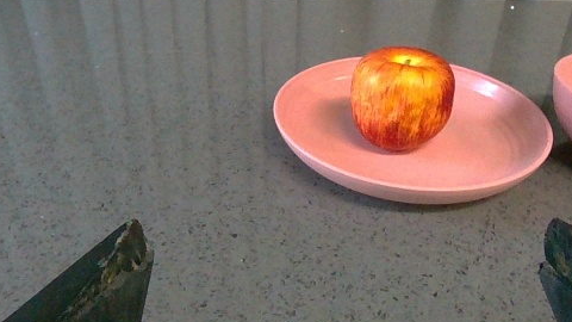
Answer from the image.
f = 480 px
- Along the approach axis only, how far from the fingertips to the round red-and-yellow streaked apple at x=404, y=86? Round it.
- 7 in
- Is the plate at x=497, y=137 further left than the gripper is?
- no
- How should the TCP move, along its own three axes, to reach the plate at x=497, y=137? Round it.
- right: 5 in, then down: 4 in, then forward: 9 in
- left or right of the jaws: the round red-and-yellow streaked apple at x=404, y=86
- right
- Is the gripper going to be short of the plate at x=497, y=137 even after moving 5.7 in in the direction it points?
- yes
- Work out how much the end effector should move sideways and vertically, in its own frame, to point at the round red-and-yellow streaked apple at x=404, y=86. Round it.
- right: 2 in, then down: 2 in
